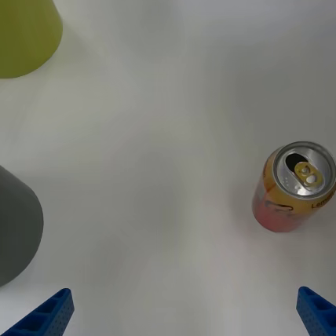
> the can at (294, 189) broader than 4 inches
No
